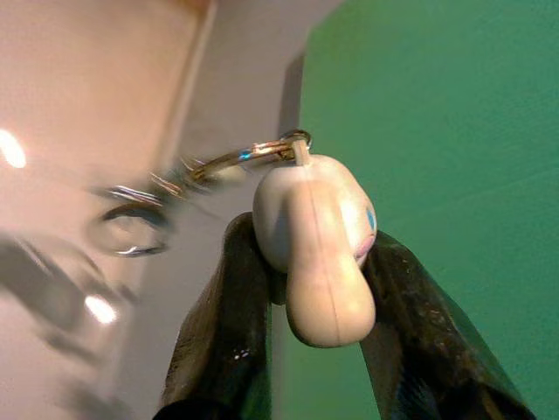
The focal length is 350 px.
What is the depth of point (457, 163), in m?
0.226
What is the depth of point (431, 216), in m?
0.226
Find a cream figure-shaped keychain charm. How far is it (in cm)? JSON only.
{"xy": [319, 245], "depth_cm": 6.5}
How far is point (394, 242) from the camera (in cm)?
7.7
